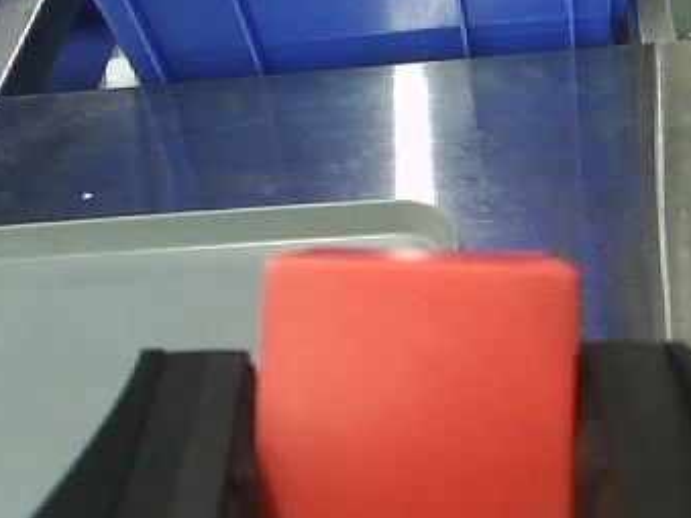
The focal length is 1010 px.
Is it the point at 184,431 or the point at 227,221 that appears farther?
the point at 227,221

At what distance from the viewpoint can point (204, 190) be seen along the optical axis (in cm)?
54.6

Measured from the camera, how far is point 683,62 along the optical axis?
1.793ft

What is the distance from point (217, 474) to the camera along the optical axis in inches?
3.85

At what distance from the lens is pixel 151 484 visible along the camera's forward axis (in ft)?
0.32

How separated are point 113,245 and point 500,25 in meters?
0.25

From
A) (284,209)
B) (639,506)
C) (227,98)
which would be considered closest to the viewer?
(639,506)

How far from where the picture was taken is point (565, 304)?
0.10 m

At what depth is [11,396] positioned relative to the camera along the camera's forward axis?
458 millimetres

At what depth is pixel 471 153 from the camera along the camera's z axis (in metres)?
0.53

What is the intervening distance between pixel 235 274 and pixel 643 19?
29.5cm

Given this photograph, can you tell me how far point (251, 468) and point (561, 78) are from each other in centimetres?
48.5

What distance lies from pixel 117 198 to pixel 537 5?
25.9cm

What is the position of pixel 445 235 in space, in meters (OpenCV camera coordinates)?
(0.046, -0.011, 0.464)

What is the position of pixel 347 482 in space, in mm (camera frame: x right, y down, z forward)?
(0, 23, 108)

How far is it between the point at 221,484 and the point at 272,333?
0.063 ft

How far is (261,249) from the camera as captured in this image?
0.50 m

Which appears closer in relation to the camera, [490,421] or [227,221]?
[490,421]

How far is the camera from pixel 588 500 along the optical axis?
0.10 metres

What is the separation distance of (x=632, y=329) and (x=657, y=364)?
1.071 ft

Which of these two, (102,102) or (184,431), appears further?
(102,102)

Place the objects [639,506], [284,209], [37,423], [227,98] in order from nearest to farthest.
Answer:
1. [639,506]
2. [37,423]
3. [284,209]
4. [227,98]

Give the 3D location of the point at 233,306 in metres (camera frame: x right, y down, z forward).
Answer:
(-0.051, 0.021, 0.471)
